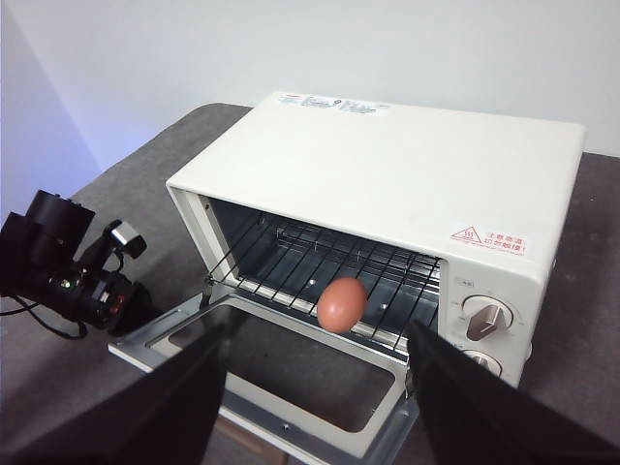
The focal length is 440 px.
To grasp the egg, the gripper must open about 0.059 m.
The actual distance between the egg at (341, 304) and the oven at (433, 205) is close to 0.136 m.
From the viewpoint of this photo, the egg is 0.427 m away.
